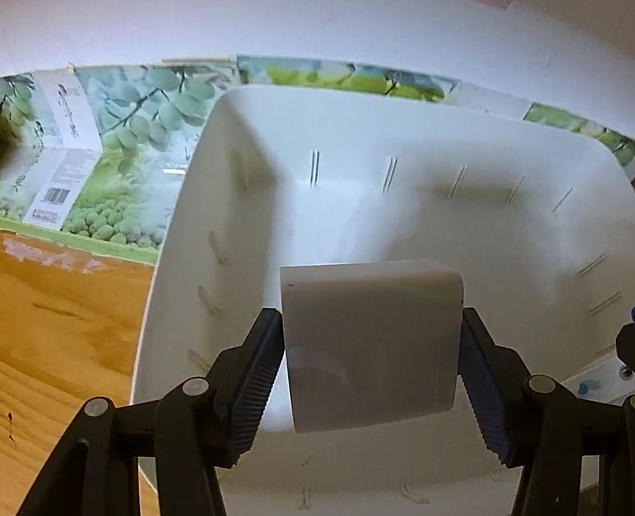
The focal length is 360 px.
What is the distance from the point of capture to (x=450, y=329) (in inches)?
3.96

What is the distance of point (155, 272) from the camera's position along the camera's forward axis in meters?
0.141

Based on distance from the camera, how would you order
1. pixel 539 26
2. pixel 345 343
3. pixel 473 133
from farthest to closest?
pixel 473 133 → pixel 539 26 → pixel 345 343

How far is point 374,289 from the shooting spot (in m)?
0.096

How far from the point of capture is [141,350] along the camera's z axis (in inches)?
4.90

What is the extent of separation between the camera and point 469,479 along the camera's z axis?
0.565ft

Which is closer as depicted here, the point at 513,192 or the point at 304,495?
the point at 304,495

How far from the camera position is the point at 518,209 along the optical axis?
0.278m

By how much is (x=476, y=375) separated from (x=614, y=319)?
0.731 feet

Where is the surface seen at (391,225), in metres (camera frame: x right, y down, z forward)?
(0.055, -0.024, 0.264)

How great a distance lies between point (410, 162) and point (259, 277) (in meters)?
0.140

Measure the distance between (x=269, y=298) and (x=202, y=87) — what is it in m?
0.157

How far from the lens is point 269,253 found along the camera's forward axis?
0.247 m

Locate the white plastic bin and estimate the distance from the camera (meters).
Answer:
(481, 207), 0.277 meters

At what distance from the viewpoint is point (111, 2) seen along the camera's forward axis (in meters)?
0.172

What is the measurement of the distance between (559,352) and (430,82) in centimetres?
21.8

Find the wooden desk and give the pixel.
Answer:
(3,347)

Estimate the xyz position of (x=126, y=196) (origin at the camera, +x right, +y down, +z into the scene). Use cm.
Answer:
(-16.3, -4.7, 27.1)

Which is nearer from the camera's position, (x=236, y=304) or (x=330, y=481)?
(x=330, y=481)

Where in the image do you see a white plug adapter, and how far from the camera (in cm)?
(372, 347), 9.9 cm
